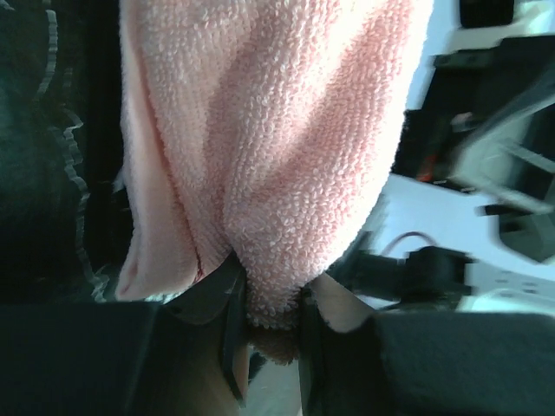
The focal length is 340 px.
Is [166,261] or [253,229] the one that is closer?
[253,229]

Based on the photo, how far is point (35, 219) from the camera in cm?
9.8

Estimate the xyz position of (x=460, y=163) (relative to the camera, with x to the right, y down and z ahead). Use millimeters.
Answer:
(79, -21, 146)

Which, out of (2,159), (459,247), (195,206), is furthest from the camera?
(459,247)

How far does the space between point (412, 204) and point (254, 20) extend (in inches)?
28.55

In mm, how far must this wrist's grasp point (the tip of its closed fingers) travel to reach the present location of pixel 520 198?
135

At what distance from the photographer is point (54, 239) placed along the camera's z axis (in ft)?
0.34

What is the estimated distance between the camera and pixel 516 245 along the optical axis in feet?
1.00

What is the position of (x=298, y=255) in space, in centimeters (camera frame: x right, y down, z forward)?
(0.6, 1.3, 9.8)

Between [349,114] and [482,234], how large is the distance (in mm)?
747

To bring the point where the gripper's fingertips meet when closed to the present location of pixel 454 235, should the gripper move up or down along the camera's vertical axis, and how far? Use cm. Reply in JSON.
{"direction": "down", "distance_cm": 3.3}

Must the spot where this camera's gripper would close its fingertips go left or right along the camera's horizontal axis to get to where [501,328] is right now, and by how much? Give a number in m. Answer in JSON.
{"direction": "right", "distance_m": 0.024}

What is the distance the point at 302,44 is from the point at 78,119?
0.07 m

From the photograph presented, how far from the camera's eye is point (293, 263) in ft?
0.32

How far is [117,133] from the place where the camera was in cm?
11.9

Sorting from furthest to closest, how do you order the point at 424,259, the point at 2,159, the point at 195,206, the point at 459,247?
1. the point at 459,247
2. the point at 424,259
3. the point at 195,206
4. the point at 2,159

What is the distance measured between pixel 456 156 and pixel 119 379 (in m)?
0.15

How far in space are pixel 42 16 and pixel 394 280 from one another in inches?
17.81

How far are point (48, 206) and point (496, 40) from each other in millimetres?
280

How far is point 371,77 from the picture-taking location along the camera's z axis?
0.318 ft

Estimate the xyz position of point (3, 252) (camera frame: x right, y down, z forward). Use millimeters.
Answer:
(-75, 11, 92)

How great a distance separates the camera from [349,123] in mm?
99

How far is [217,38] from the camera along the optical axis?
0.10 meters

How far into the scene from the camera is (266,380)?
0.879ft

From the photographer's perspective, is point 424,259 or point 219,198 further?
point 424,259

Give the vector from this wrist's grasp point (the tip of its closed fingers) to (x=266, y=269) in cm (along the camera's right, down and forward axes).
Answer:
(-0.2, -0.2, -5.0)

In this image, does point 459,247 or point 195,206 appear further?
point 459,247
